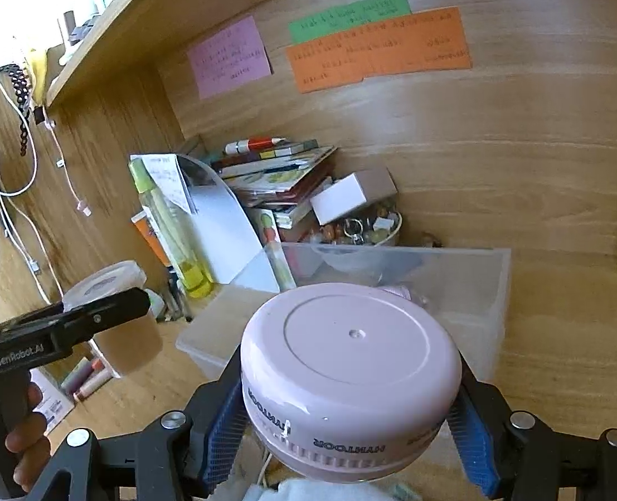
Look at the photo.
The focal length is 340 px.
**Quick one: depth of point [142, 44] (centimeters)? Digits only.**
34

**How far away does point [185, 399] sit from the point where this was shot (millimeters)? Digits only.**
327

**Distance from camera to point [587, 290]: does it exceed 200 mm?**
Yes.

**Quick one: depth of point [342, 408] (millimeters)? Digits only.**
68

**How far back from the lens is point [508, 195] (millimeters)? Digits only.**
324

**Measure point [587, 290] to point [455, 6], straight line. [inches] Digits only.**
12

